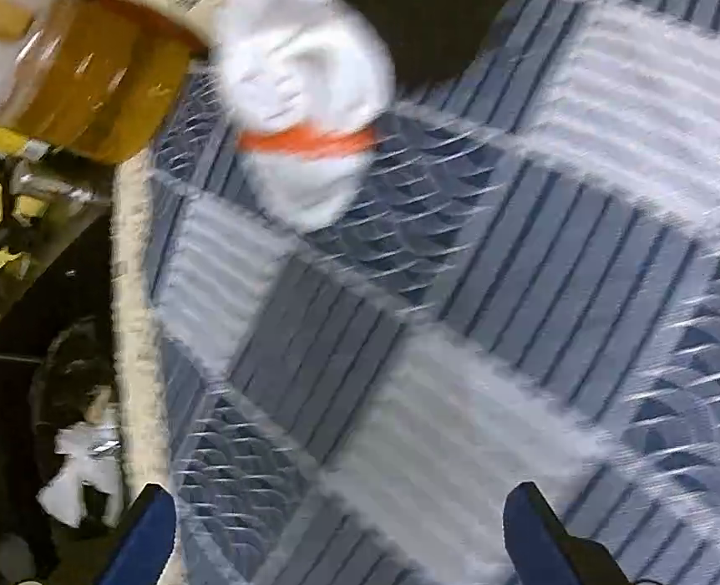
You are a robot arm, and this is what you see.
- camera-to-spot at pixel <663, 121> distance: 147 millimetres
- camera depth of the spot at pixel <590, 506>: 140 millimetres
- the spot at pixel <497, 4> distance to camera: 162 millimetres
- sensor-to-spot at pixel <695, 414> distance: 128 millimetres
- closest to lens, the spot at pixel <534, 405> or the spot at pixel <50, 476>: The spot at pixel <534, 405>
